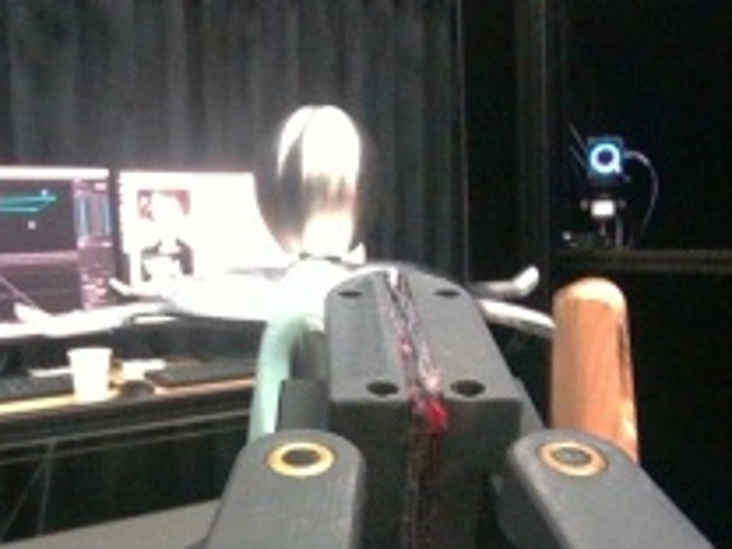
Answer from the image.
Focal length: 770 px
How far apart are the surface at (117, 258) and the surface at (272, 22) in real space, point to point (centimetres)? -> The distance separating the surface at (117, 258) and the surface at (272, 22) is roughly 103 centimetres.
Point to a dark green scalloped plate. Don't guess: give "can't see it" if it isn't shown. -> can't see it
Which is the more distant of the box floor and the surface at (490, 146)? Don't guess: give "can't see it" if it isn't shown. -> can't see it
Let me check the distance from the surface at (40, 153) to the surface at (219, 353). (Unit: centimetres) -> The Euclidean distance from the surface at (40, 153) to the surface at (219, 353) measures 71 centimetres.
